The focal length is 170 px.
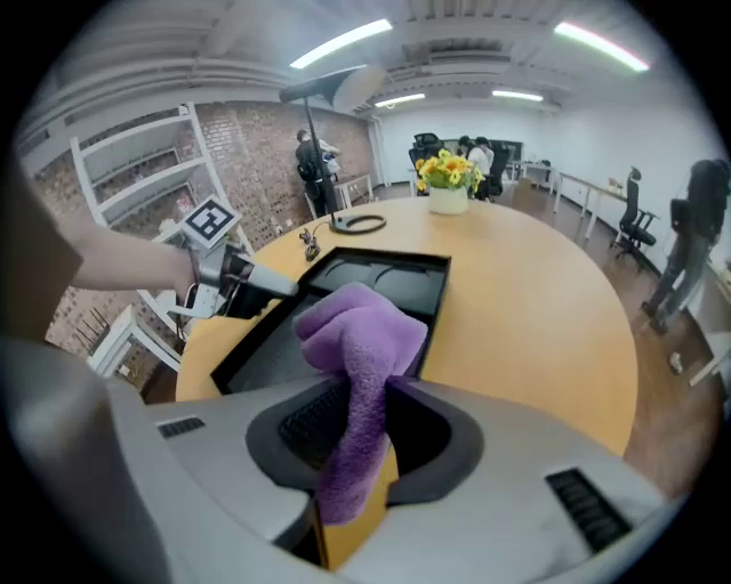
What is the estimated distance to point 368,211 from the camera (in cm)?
63.6

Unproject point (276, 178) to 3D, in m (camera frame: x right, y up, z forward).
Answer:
(-1.327, 1.632, 2.125)

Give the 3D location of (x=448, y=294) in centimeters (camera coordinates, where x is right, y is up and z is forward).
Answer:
(11.9, -1.0, 23.6)

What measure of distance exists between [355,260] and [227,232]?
0.206 metres

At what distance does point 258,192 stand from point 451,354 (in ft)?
8.943

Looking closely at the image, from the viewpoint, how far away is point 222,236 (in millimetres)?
175

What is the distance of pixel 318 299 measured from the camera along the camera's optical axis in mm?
270

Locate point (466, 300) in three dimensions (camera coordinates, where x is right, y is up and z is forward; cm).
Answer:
(14.0, -1.7, 22.1)

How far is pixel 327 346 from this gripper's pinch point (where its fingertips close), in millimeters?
26

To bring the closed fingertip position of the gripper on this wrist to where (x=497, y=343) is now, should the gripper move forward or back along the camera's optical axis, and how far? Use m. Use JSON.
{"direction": "forward", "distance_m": 0.057}

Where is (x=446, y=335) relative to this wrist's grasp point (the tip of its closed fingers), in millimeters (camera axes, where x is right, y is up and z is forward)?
(101, -3, 82)

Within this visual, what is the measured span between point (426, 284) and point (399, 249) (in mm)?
160

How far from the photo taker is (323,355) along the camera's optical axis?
3.94 inches

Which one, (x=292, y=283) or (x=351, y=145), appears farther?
(x=351, y=145)

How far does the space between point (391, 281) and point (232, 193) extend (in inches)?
96.85

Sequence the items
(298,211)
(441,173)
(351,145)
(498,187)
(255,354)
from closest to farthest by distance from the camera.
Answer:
(255,354)
(441,173)
(498,187)
(298,211)
(351,145)

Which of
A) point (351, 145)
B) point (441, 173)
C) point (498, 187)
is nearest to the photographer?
point (441, 173)

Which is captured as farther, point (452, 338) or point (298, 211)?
point (298, 211)

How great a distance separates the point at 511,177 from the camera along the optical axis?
123.39 inches

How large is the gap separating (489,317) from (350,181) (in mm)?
2832

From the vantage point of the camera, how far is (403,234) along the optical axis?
41.7 centimetres

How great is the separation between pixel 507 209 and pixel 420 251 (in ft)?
1.369

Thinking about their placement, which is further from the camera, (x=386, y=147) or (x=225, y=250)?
(x=386, y=147)

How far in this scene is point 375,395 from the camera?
0.090m

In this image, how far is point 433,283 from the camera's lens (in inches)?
8.76

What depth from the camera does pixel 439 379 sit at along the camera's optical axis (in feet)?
0.500

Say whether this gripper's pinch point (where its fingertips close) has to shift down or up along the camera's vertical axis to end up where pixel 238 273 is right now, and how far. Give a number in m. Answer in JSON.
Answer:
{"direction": "up", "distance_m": 0.073}
